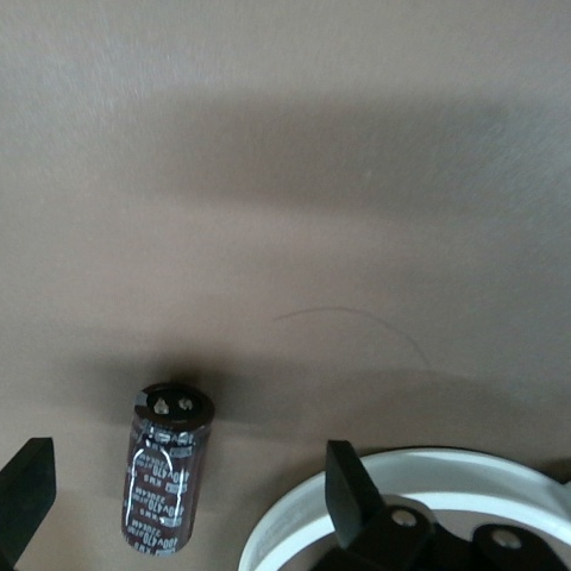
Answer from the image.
**How far left or right should I steer the arm to line up with the dark electrolytic capacitor at [174, 413]?**
Left by 0.6 cm.

**How far up or down in the gripper frame must the TCP shift to be aligned with the dark electrolytic capacitor at [174, 413]?**
Up by 1.8 cm.

